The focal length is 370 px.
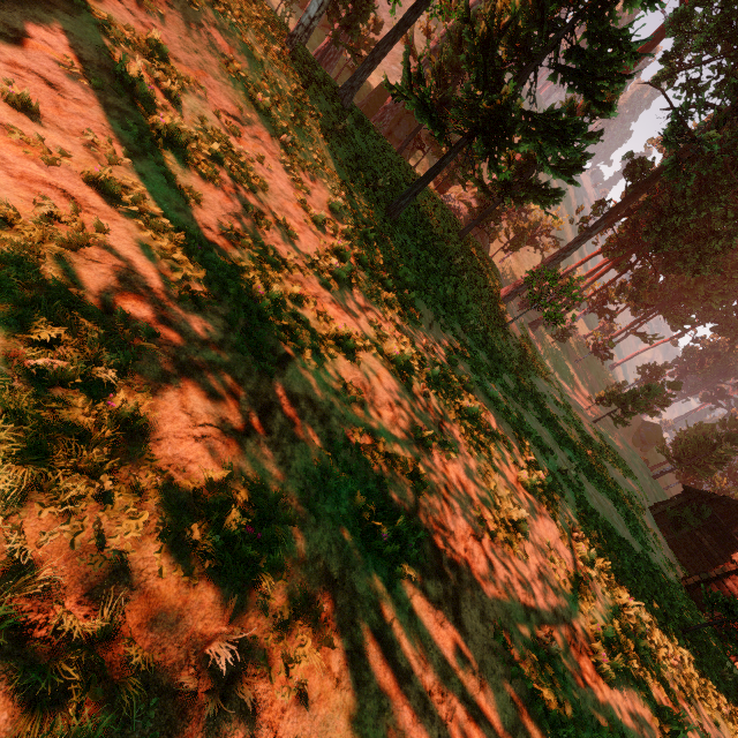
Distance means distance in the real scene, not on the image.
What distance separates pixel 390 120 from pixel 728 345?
74.8m

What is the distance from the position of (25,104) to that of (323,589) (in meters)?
7.76

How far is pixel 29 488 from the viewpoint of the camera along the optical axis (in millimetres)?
2541

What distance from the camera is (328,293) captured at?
9438mm

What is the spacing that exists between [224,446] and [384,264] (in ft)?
37.1

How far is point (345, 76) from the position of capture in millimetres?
38188

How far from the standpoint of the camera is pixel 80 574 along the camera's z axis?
8.09ft

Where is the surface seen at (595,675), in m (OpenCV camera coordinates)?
(4.53, 6.12, 7.37)

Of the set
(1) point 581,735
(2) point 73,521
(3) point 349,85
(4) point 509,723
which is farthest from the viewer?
(3) point 349,85

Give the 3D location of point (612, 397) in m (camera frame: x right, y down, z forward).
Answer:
(22.93, 2.66, 34.69)

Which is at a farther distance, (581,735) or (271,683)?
(581,735)

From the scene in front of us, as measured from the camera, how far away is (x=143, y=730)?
2.26 meters

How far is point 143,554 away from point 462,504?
6.35 metres

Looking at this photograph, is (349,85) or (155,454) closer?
(155,454)

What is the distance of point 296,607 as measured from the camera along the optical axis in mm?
3566

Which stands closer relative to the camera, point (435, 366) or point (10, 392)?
point (10, 392)

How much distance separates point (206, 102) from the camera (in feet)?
32.3

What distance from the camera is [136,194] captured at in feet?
19.5

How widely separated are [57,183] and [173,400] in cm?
347

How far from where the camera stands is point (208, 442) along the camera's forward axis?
3967 millimetres

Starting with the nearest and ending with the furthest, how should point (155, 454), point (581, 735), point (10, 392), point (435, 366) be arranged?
point (10, 392) < point (155, 454) < point (581, 735) < point (435, 366)

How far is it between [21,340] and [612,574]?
15.2 metres

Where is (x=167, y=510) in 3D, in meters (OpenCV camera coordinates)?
(-1.73, 1.22, 3.18)
